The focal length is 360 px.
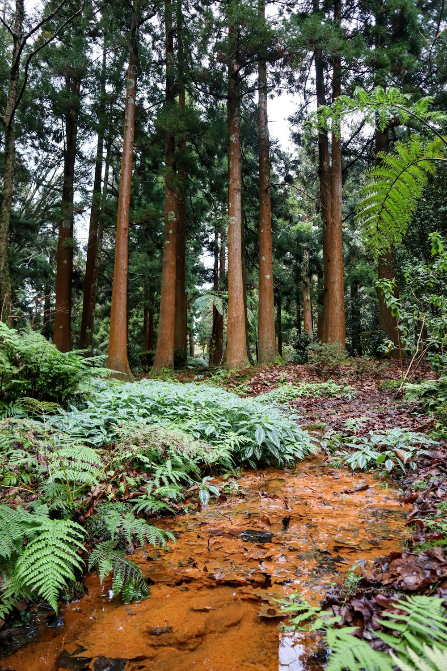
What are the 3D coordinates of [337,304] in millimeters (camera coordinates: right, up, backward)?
(3692, 990, -11555)

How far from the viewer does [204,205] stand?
15320mm

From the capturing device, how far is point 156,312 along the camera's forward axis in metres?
23.0

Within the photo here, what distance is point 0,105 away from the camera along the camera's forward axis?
11.8 meters

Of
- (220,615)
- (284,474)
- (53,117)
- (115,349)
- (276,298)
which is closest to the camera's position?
(220,615)

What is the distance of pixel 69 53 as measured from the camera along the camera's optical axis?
1202cm

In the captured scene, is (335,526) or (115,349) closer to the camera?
(335,526)

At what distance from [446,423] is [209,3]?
14.2 m

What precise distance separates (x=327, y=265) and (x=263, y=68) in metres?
6.94

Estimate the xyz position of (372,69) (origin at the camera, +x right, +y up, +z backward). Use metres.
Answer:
(4.60, 8.23, -11.06)

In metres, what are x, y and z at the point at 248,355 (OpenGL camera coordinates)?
(0.83, -0.67, -12.02)

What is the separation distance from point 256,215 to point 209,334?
1598 centimetres

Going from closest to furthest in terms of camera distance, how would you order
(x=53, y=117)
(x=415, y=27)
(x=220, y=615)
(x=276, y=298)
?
1. (x=220, y=615)
2. (x=415, y=27)
3. (x=53, y=117)
4. (x=276, y=298)

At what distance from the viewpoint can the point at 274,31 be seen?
9992 mm

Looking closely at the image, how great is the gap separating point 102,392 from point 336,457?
128 inches

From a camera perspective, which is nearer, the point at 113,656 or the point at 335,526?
the point at 113,656

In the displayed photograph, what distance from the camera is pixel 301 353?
44.1 ft

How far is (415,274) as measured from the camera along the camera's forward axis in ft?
26.7

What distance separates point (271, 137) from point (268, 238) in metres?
5.37

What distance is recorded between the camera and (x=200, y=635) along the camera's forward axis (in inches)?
60.1

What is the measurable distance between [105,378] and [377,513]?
6832 mm

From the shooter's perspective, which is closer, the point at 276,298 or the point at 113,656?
the point at 113,656

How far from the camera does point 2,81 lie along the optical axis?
11.5 m
